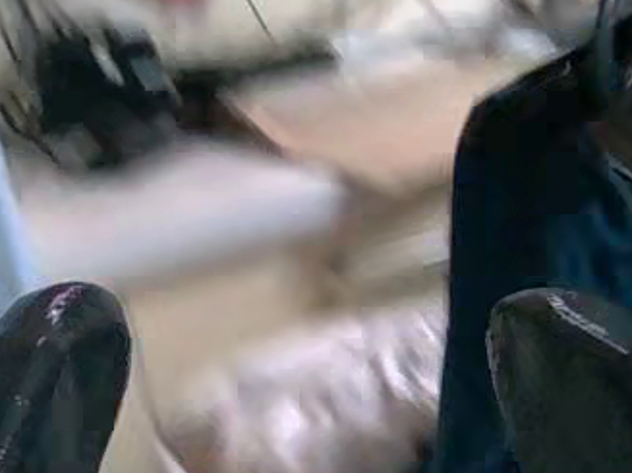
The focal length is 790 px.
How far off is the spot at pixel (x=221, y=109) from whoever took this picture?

approx. 87.2 centimeters

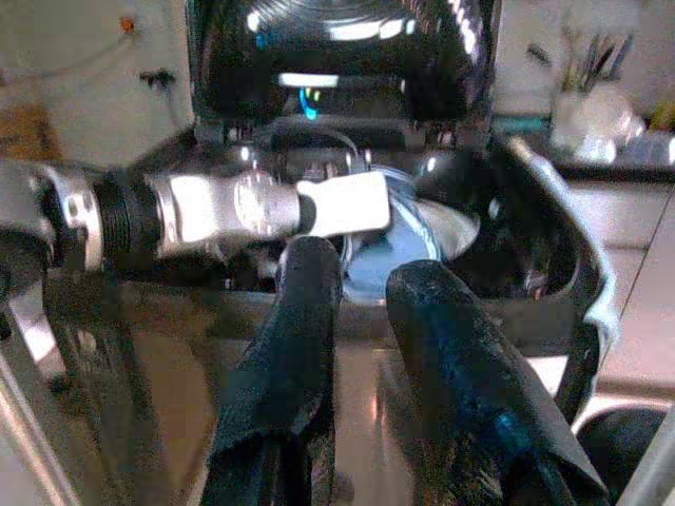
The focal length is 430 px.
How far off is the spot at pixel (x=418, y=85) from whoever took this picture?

approx. 67.9 centimeters

